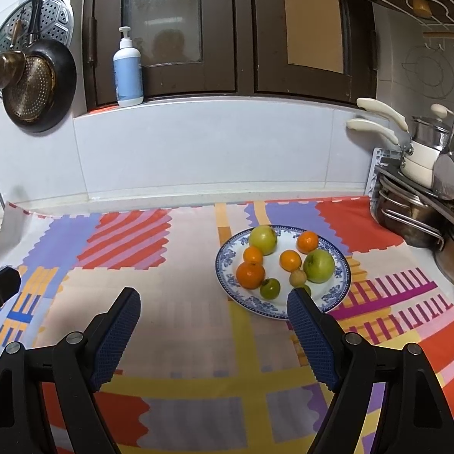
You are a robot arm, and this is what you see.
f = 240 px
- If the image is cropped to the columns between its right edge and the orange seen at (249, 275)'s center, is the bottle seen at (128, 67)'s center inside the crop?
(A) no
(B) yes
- (A)
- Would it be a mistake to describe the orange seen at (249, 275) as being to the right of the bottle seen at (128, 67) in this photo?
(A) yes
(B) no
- (B)
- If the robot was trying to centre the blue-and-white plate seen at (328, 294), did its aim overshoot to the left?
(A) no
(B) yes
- (B)
